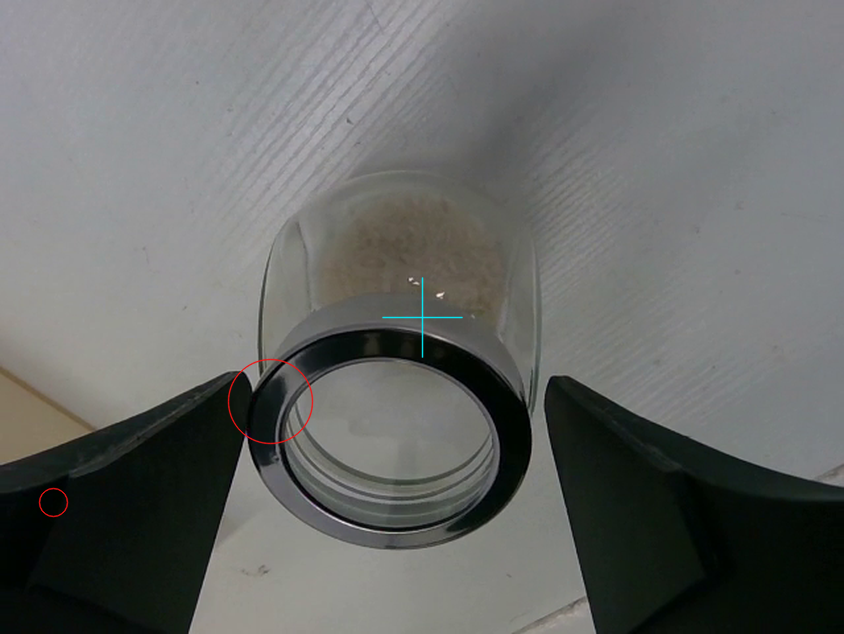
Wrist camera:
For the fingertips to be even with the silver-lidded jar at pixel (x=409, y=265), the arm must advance 64 mm.
